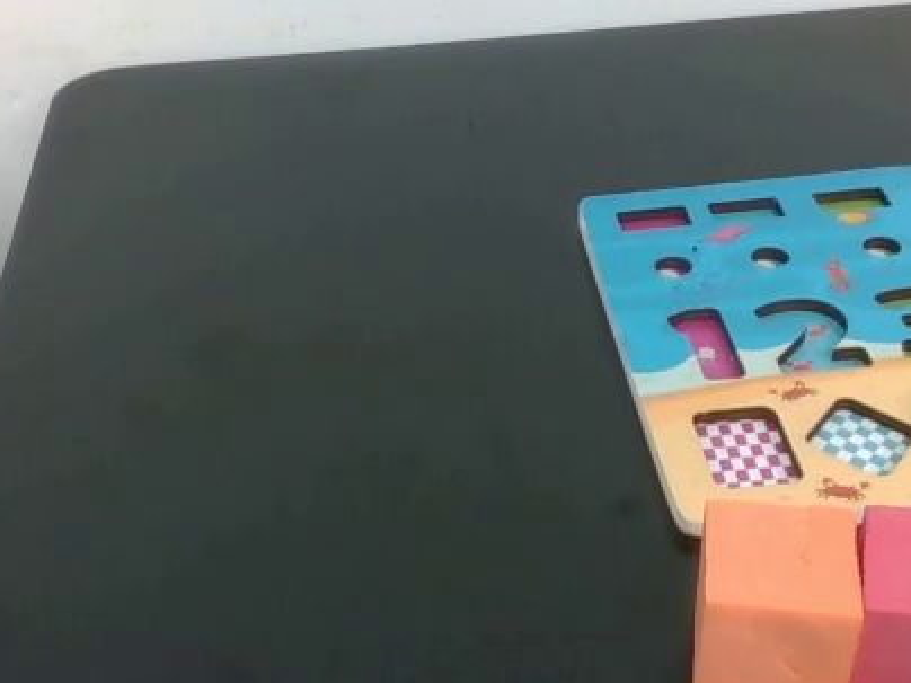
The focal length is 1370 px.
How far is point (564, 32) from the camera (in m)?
0.67
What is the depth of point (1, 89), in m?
0.66
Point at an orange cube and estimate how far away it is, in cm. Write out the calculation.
Pixel: (776, 602)
Opposite edges: (698, 601), (862, 613)
Apparent span = √((862 − 698)² + (613 − 601)²) = 164 px
True span ≈ 3.8 cm
Depth = focal length × true span ÷ apparent span = 1370 × 3.8 ÷ 164 = 31.7 cm
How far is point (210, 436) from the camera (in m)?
0.44
